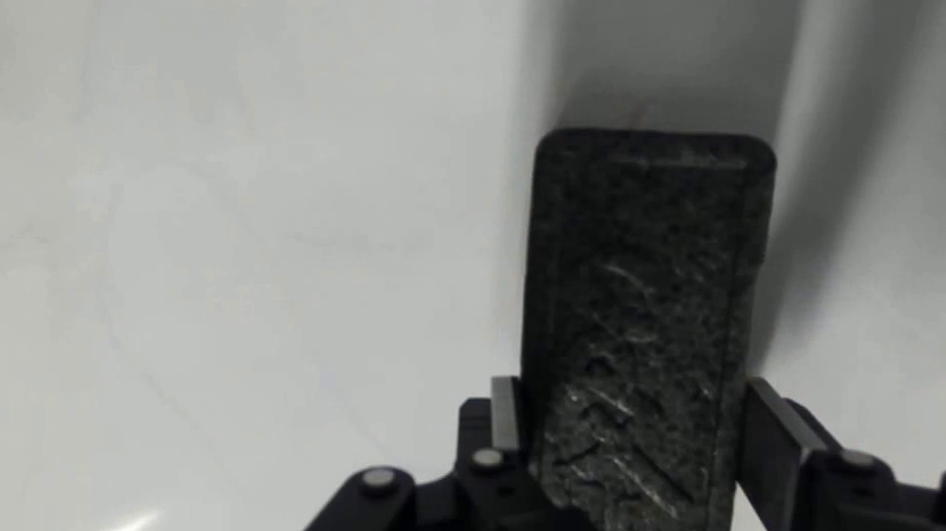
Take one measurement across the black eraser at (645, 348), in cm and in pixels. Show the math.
Real span ≈ 4.9 cm
Edge pixels: (522, 334), (744, 360)
Span in pixels = √((744 − 522)² + (360 − 334)²) = 224 px
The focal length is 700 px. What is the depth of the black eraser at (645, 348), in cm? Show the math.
Distance = focal length × real span / span in pixels = 700 × 4.9 / 224 = 15.3 cm
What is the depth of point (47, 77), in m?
0.215
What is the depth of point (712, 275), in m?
0.150
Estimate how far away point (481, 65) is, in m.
0.188
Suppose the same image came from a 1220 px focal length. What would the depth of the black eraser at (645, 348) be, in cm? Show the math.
Distance = focal length × real span / span in pixels = 1220 × 4.9 / 224 = 26.7 cm
